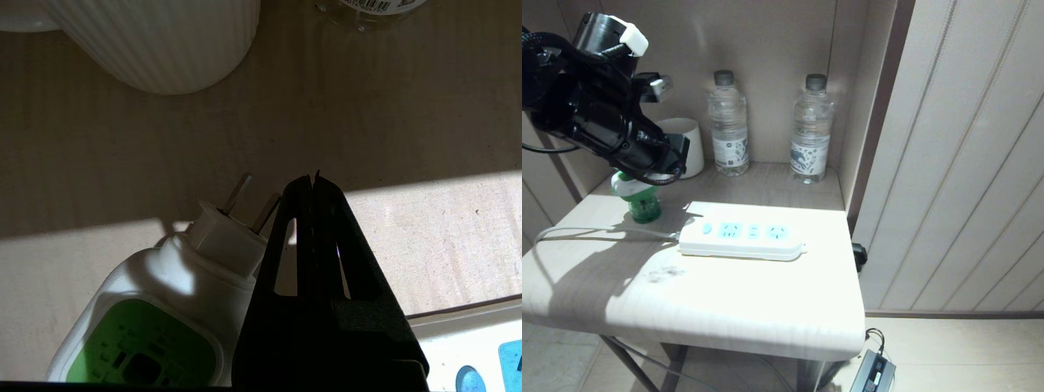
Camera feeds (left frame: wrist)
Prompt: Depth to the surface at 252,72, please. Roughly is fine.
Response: 192 millimetres

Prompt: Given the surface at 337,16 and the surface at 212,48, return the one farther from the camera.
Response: the surface at 337,16

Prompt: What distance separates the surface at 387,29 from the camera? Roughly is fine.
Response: 195 millimetres

